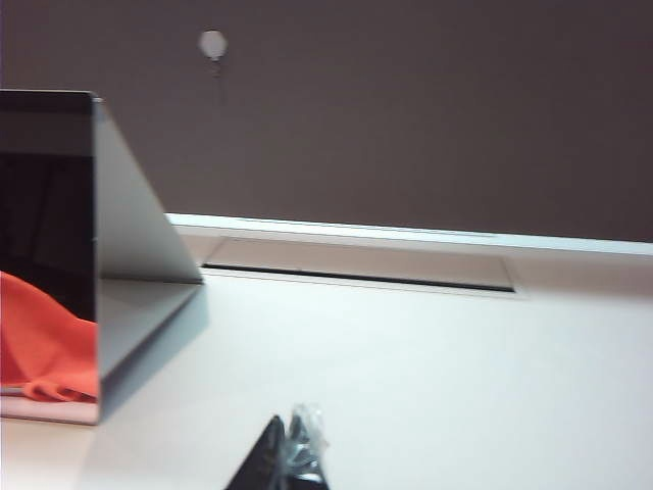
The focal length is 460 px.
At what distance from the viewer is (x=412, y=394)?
1.208ft

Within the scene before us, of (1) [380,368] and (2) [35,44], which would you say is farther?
(2) [35,44]

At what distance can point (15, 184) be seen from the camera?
31.8 cm

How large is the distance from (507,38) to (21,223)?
0.514 m

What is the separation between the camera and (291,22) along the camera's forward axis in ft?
1.834

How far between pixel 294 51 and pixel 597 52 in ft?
1.146

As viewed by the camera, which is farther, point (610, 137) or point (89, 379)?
point (610, 137)

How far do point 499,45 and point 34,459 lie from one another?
23.01 inches

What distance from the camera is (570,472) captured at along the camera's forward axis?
0.303m

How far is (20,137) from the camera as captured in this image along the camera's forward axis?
0.314 meters

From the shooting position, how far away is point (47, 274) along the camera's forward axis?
32.4 cm

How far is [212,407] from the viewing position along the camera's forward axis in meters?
0.352

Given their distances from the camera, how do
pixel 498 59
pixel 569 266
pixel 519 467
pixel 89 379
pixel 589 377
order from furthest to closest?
pixel 569 266
pixel 498 59
pixel 589 377
pixel 89 379
pixel 519 467

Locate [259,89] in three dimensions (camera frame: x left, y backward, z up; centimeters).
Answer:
(9.3, -59.6, 19.7)

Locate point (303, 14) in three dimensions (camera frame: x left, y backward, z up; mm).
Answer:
(34, -553, 271)

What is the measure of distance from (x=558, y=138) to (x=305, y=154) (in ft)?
1.037

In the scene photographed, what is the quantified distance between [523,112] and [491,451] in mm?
405

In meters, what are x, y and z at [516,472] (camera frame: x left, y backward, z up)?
(-0.120, -0.302, -0.148)

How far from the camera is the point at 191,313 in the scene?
1.554ft

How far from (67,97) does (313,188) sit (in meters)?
0.362

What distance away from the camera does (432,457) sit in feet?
1.023

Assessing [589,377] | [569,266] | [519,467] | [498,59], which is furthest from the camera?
[569,266]

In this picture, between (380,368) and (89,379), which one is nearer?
(89,379)
